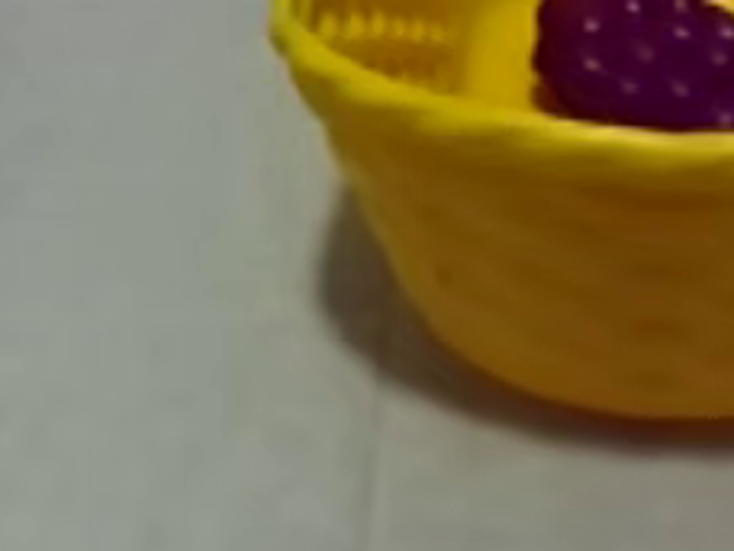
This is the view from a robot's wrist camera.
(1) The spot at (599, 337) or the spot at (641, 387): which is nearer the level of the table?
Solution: The spot at (641, 387)
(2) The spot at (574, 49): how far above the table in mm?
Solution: Around 40mm
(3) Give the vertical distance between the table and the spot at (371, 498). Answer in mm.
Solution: Around 0mm
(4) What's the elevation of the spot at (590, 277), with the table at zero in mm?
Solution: Around 65mm
